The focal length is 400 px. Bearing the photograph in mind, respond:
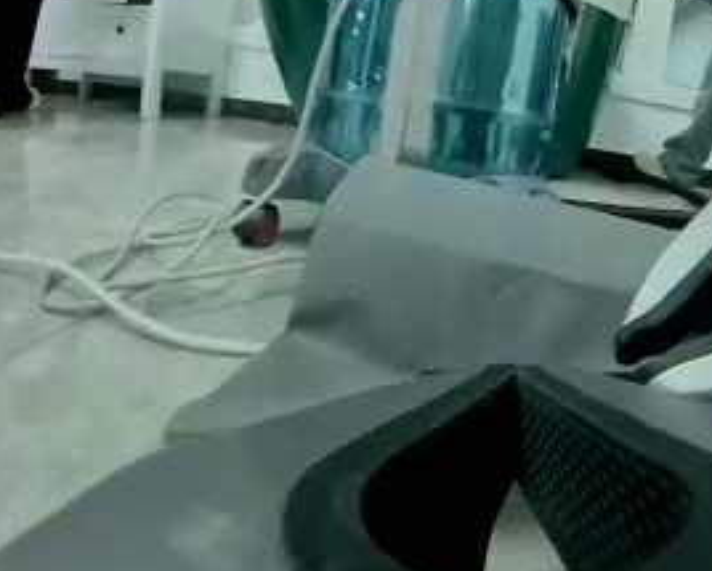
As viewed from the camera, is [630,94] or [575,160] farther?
[630,94]

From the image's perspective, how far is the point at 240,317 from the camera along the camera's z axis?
1.043 feet

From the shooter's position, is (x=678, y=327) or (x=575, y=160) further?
(x=575, y=160)

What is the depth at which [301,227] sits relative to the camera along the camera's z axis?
1.676 feet

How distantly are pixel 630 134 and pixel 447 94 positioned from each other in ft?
4.815

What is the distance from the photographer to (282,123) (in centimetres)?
177.6

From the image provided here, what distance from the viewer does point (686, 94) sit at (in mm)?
1141

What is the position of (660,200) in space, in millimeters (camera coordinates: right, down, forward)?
(847, -206, 906)

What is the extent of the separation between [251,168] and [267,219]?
5.4cm

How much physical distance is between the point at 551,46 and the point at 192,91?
1948 mm

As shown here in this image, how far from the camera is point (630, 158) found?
131.3 cm

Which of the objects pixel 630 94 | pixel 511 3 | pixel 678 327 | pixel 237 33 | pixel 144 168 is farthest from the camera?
pixel 237 33

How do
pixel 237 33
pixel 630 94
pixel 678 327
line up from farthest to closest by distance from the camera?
pixel 237 33 > pixel 630 94 > pixel 678 327

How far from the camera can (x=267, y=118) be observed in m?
1.794

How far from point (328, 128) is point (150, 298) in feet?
0.783

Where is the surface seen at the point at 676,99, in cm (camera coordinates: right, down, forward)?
(128.2, -72.5, 116.9)

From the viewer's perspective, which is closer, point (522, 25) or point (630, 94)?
point (522, 25)

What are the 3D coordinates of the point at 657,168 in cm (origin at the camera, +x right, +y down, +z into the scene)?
(105.5, -37.8, 111.8)

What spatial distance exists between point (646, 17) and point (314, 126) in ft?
5.583

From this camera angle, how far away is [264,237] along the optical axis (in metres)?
0.444

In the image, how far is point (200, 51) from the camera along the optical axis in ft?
5.256

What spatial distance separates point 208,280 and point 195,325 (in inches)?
2.73

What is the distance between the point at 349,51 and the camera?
376 mm
